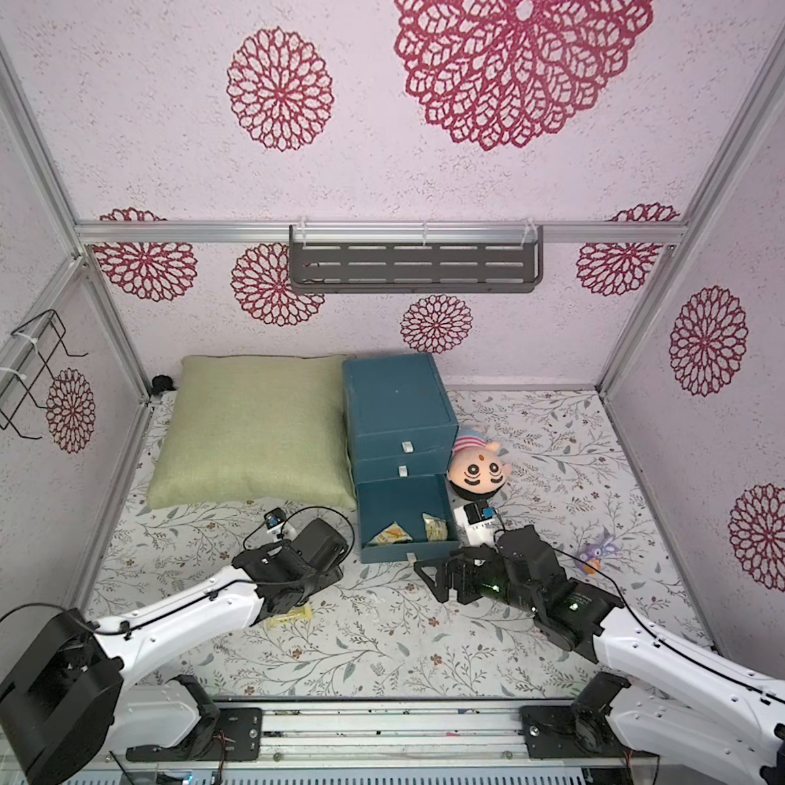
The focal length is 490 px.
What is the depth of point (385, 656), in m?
0.834
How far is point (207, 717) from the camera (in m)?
0.650
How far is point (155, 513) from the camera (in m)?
1.013
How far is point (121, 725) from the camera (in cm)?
50.8
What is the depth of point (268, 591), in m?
0.573
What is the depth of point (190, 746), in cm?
65.9
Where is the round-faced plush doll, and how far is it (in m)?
(477, 471), 0.974 m
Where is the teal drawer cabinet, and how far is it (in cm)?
(401, 416), 89.2 cm
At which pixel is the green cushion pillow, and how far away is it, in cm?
(282, 436), 97.5 cm
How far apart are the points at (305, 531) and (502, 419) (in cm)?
69.4
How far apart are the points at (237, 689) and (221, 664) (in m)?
0.050
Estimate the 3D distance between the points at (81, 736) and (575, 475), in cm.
99.5
